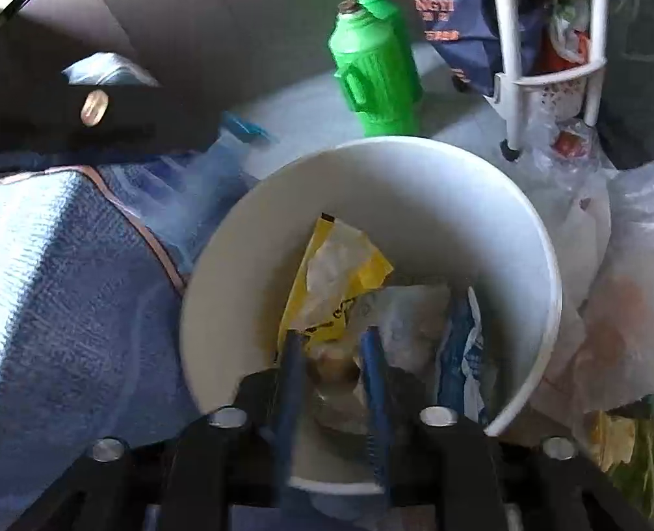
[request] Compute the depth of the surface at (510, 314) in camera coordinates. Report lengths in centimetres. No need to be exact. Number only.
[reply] 23
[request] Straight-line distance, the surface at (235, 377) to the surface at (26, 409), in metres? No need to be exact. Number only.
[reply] 0.13
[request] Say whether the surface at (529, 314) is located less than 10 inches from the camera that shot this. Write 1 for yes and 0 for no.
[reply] 1
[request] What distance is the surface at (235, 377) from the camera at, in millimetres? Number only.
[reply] 228
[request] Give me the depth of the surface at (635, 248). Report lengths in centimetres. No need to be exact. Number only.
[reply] 45
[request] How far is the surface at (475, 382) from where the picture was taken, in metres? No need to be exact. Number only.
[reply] 0.27
